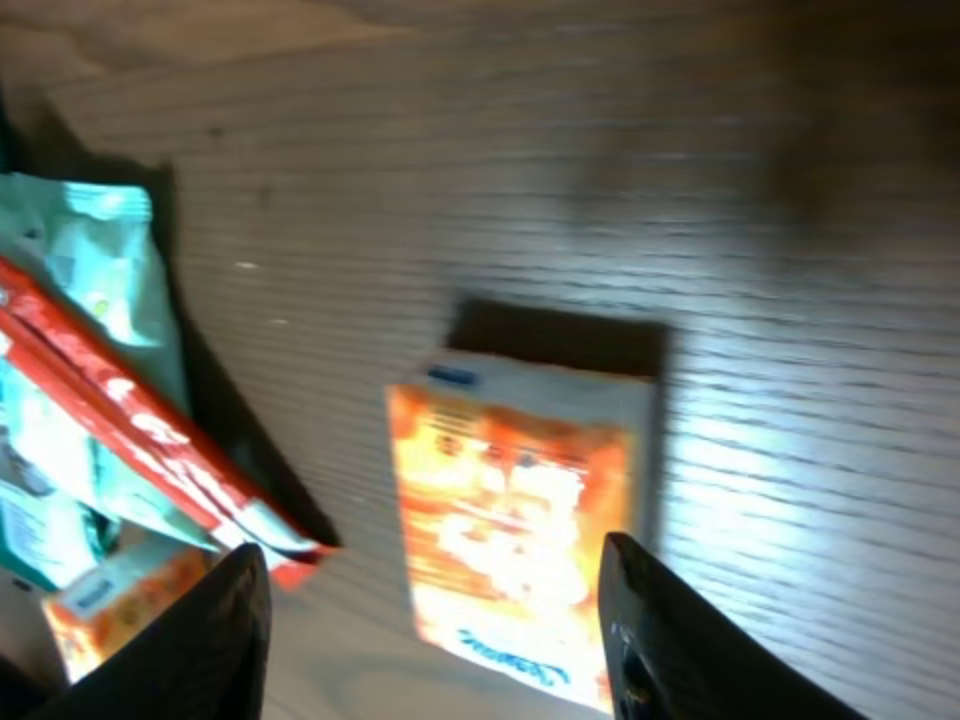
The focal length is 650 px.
lateral and vertical gripper move to the orange plastic-wrapped packet located at 519,439 (inches): right 0.7, then up 0.2
distance camera to the orange plastic-wrapped packet located at 519,439 (inches): 4.9
